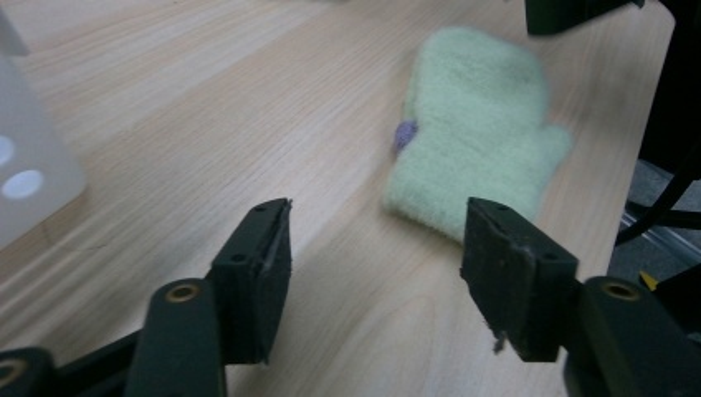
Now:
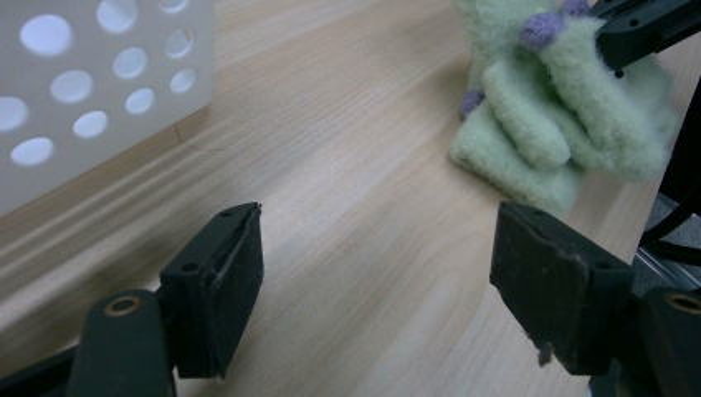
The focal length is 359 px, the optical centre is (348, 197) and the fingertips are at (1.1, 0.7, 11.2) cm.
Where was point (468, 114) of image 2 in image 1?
[401, 151]
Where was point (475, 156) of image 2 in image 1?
[405, 207]
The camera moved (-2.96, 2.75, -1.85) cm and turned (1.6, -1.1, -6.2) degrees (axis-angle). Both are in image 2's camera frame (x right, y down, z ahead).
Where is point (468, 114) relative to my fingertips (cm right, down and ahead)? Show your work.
Same point in image 1: (401, 151)
Lens distortion: small
With the camera's turn undone = (401, 151) rotated by (-1.6, 1.1, 6.2) degrees = (412, 167)
Disparity in x = 412 - 468 = -56 px
Pixels from centre = 412 - 348 = 64 px
Depth = (focal length × move right - pixels from centre × move ahead) / disparity = (359 × (-2.96) - 64 × (-1.85)) / (-56) = (-1062.64 - (-118.4)) / (-56) = -944.24 / (-56) = 16.9 cm
Right of the camera = (x - centre x) × depth / focal length = (468 - 348) × 16.9 / 359 = 5.6 cm
Down from the camera = (y - centre y) × depth / focal length = (114 - 197) × 16.9 / 359 = -3.9 cm
From the fingertips = (right, down, depth) - fingertips = (5.6, -3.9, 16.9) - (1.1, 0.7, 11.2) = (4.5, -4.6, 5.7) cm
Would the fingertips close on that exact spot? no
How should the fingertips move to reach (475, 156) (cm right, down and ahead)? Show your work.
Same point in image 1: (405, 207)
Lens distortion: small
With the camera's turn undone = (405, 207) rotated by (-1.6, 1.1, 6.2) degrees = (410, 224)
Disparity in y = 224 - 156 = 68 px
Pixels from centre = 224 - 197 = 27 px
Depth = (focal length × move down - pixels from centre × move ahead) / disparity = (359 × 2.75 - 27 × (-1.85)) / 68 = (987.25 - (-49.95)) / 68 = 1037.2 / 68 = 15.3 cm
Right of the camera = (x - centre x) × depth / focal length = (475 - 348) × 15.3 / 359 = 5.4 cm
Down from the camera = (y - centre y) × depth / focal length = (156 - 197) × 15.3 / 359 = -1.7 cm
From the fingertips = (right, down, depth) - fingertips = (5.4, -1.7, 15.3) - (1.1, 0.7, 11.2) = (4.3, -2.4, 4.1) cm
Would the fingertips close on that exact spot? no
